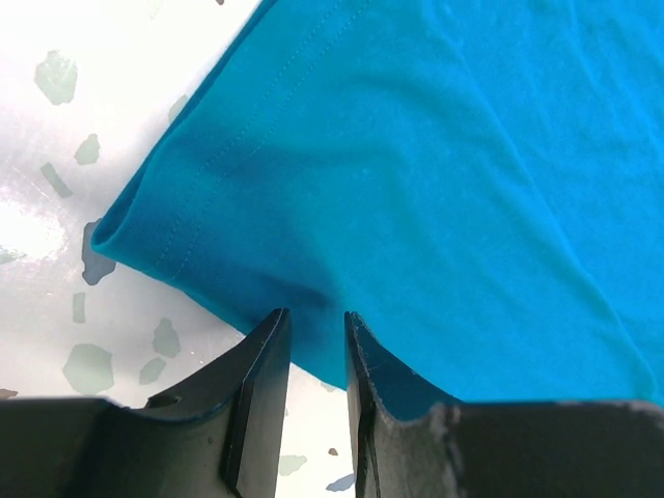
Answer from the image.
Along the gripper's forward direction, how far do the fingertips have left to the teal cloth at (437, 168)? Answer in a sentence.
The approach depth from the fingertips to the teal cloth is about 5.8 centimeters.
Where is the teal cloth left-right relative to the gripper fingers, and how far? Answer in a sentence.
The side offset from the fingertips to the teal cloth works out to 5.0 centimeters to the right.
